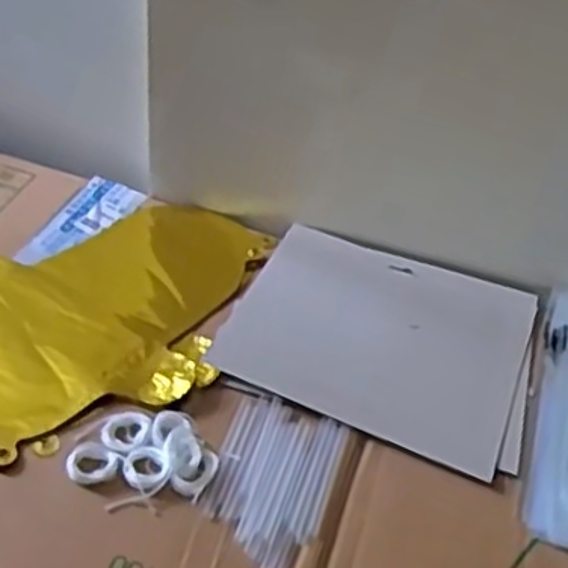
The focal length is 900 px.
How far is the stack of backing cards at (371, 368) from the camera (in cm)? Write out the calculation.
Opposite edges: (236, 301), (511, 413)
Physical span: about 20.5 cm
Span in pixels = sqrt((511 - 236)^2 + (413 - 301)^2) = 297 px
Depth = focal length * physical span / span in pixels = 900 * 20.5 / 297 = 62.1 cm
